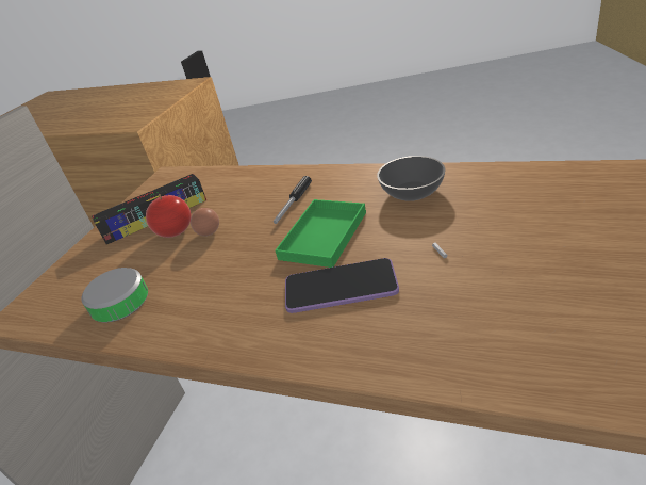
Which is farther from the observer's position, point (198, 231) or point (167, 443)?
point (167, 443)

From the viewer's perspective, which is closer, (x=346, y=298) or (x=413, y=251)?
(x=346, y=298)

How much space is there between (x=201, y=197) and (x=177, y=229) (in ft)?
0.403

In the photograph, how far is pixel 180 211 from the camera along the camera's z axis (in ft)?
2.615

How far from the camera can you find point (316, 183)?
2.921 ft

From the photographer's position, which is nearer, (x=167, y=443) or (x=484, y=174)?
(x=484, y=174)

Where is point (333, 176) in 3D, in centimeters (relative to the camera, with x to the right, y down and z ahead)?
(2.0, -12.4, 90.1)

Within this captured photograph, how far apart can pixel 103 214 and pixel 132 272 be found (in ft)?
0.642

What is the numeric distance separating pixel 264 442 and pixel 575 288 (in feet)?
3.940

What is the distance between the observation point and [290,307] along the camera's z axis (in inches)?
24.53

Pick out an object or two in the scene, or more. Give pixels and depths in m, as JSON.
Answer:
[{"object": "can", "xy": [115, 294], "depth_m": 0.667}, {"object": "ball", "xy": [204, 222], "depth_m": 0.782}, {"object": "screwdriver", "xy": [295, 195], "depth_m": 0.840}, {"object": "box", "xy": [134, 209], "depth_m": 0.847}]

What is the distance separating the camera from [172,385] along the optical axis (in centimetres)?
166.0

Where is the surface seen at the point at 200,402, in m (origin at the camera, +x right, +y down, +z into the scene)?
(-0.426, 0.556, 1.683)

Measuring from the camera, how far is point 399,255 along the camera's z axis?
0.681 m

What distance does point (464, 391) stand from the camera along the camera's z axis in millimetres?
489

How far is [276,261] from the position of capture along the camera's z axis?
72.1 centimetres

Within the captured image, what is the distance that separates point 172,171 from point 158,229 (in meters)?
0.295

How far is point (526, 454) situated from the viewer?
1.340 m
